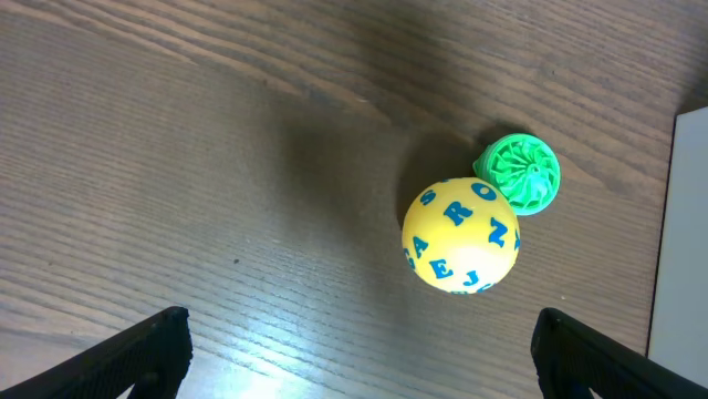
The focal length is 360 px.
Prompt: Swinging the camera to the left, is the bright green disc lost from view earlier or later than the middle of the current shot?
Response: earlier

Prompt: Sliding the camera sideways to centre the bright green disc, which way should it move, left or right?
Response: right

